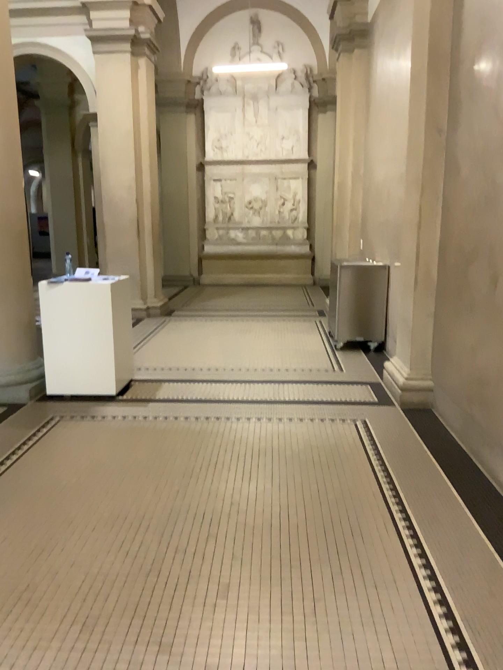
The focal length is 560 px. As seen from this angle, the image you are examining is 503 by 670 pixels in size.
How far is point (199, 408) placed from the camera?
4.60m

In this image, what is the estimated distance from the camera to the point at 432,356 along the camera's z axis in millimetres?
4516

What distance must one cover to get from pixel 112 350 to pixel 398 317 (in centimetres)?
244

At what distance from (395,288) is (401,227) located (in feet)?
1.66

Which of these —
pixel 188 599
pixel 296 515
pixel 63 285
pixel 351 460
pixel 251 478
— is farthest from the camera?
pixel 63 285

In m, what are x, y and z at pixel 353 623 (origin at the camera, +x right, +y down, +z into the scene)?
(0.39, 1.11, 2.10)

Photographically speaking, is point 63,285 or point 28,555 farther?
point 63,285

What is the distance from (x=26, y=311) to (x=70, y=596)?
124 inches

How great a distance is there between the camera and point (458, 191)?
3885mm

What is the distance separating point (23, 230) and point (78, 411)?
1.63 metres

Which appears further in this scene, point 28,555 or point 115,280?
point 115,280

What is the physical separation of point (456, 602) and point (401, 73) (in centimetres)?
431

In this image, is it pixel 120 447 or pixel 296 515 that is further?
pixel 120 447

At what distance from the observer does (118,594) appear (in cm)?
226

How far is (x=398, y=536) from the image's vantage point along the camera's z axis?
8.77 feet

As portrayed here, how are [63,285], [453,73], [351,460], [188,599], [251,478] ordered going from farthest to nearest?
[63,285] → [453,73] → [351,460] → [251,478] → [188,599]

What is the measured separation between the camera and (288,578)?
237cm

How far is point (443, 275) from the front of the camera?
4273mm

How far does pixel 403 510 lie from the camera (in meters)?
2.91

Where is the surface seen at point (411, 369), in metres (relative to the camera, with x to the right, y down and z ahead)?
(1.34, 0.35, 4.68)

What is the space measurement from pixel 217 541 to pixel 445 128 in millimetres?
3332

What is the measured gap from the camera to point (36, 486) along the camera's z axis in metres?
3.18

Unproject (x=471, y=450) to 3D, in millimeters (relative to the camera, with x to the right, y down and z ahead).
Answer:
(1424, 790, 3605)
